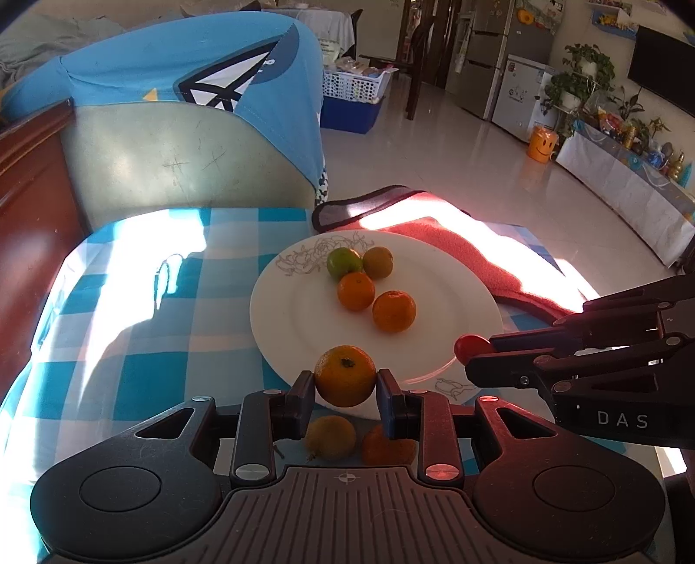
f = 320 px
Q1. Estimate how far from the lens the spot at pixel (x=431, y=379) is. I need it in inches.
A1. 8.4 in

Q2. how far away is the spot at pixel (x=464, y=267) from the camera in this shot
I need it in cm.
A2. 30.0 cm

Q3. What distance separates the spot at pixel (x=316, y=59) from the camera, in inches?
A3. 10.9 in

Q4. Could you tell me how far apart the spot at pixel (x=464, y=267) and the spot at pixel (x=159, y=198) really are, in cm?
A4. 35.3 cm

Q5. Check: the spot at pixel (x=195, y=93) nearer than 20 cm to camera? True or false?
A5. false

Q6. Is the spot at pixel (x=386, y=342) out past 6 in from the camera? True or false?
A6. true

